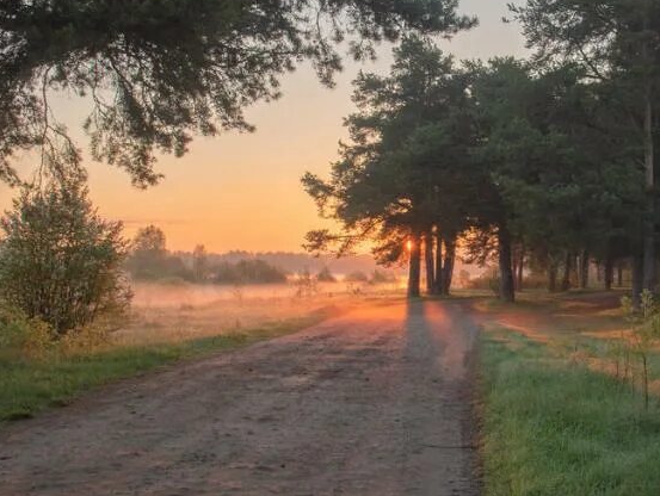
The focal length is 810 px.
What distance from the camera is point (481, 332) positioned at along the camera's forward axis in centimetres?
2322

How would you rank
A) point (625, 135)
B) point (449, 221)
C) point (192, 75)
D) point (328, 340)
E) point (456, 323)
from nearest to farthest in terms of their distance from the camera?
1. point (192, 75)
2. point (328, 340)
3. point (456, 323)
4. point (625, 135)
5. point (449, 221)

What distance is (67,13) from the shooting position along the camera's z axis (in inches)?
341

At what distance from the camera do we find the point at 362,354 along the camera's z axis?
651 inches

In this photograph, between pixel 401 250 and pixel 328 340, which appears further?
pixel 401 250

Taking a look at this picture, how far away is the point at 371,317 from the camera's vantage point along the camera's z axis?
30.0m

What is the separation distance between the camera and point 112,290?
16860 mm

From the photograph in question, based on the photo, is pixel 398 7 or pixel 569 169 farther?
pixel 569 169

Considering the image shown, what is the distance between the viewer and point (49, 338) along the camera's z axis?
14.9 m

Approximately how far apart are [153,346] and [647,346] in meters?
9.32

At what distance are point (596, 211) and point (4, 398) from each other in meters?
23.8

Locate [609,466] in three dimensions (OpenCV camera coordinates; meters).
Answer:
(2.15, 1.68, 6.56)

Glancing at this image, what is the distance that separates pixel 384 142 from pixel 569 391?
113ft

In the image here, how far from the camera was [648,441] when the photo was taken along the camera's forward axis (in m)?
7.76

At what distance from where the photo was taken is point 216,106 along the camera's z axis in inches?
515

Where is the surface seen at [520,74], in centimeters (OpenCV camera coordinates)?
(787, -718, 3341)

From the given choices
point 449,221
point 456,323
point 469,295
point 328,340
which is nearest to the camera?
point 328,340

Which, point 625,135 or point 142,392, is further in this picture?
point 625,135

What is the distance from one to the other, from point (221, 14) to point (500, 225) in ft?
117

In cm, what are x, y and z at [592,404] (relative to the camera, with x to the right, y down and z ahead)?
(286, 170, 922)

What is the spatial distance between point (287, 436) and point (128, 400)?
299 cm

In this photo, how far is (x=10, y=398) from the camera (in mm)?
9945

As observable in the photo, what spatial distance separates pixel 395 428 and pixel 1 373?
19.8ft
